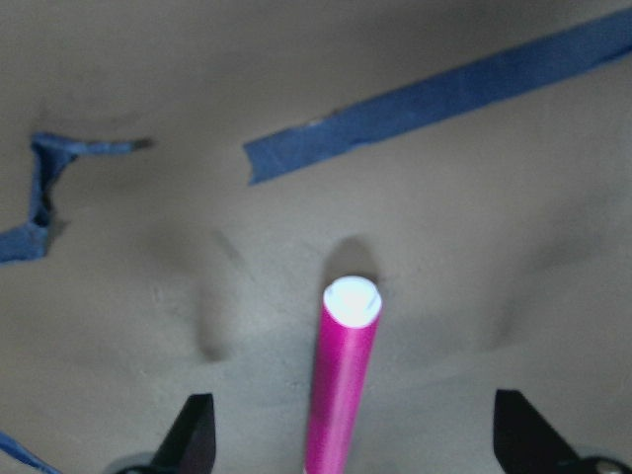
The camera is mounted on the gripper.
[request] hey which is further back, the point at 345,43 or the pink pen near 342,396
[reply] Probably the pink pen near 342,396.
